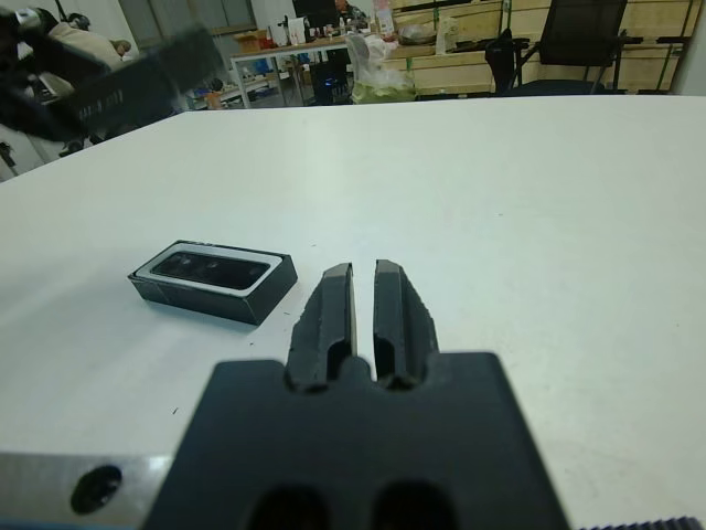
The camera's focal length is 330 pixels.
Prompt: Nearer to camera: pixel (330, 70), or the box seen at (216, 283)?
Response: Should be the box seen at (216, 283).

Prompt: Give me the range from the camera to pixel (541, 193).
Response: Depth: 28.8cm.

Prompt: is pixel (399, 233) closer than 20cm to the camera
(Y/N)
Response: N

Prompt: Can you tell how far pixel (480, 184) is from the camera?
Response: Looks like 31.6cm.

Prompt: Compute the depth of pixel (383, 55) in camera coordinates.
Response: It's 227.2cm away.

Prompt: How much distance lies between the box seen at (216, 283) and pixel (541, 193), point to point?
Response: 27.4cm or so.

